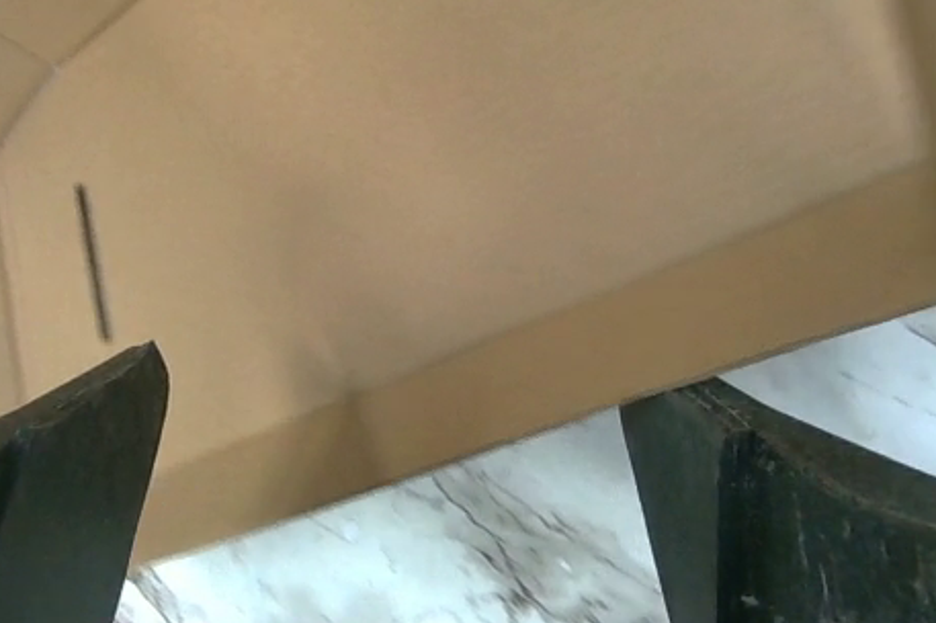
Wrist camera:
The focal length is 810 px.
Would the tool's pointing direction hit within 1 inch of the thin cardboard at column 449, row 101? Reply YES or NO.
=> YES
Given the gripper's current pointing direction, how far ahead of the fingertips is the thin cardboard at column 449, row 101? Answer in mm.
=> around 67 millimetres
